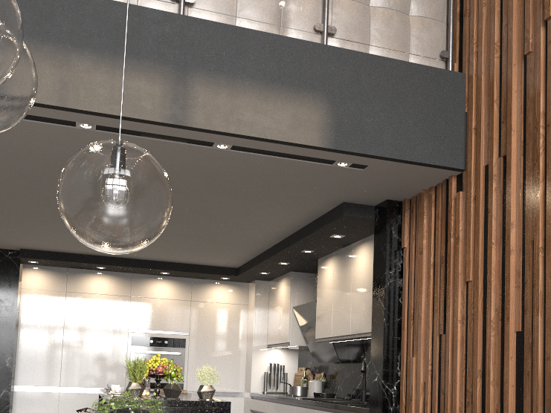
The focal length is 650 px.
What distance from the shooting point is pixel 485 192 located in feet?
12.4

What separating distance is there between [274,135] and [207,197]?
1.33m

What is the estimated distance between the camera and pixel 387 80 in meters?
3.98

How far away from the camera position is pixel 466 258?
3809mm

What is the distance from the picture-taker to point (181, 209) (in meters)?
5.26

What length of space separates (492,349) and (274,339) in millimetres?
4453

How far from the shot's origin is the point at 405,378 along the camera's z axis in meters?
4.34

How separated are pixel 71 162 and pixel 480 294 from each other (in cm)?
283

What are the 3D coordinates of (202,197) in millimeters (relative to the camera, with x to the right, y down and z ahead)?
(-533, -61, 4869)

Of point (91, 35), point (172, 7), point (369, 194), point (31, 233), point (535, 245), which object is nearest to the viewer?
point (535, 245)

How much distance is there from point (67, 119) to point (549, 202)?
2.48 meters

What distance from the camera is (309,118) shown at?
377 centimetres

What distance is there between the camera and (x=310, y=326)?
269 inches

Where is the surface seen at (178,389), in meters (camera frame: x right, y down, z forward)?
(-0.74, 1.39, 4.84)

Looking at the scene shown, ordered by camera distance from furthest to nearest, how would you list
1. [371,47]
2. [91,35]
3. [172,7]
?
[371,47]
[172,7]
[91,35]

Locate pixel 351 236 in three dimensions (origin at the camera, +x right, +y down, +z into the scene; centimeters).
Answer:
(63, 25, 546)

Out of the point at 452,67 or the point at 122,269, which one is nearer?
the point at 452,67

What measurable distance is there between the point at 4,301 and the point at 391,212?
464cm

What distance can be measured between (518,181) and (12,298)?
569 cm

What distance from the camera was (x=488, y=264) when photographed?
3.59m

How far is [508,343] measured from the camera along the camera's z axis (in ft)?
10.8

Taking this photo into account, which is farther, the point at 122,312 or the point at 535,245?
the point at 122,312

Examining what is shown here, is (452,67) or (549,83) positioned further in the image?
(452,67)
